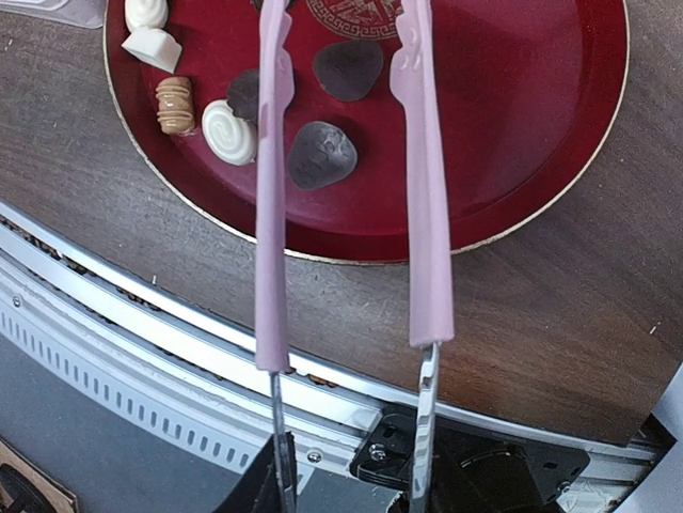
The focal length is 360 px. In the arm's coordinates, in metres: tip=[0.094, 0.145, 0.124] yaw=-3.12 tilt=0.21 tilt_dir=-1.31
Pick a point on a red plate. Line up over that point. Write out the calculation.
Red plate: at (523, 119)
Spot straight below the gripper: (361, 304)
Offset right in the picture ≈ 0.092 m
Offset up in the picture ≈ 0.106 m
Picture right, in the arm's axes = (cos(yaw), sin(yaw)) = (cos(-3.12), sin(-3.12)) = (-1.000, -0.022)
Picture up, in the arm's axes = (-sin(yaw), cos(yaw)) = (0.022, -1.000)
Move = offset right · picture right + offset up · picture up = 0.092 · (-1.000, -0.022) + 0.106 · (0.022, -1.000) = (-0.090, -0.108) m
Target = tip + move = (0.094, 0.145) + (-0.090, -0.108) = (0.004, 0.037) m
Length of the move = √((-0.090)² + (-0.108)²) = 0.141 m
Lined up before moving (within 0.02 m)? 0.141 ≥ 0.02, so no
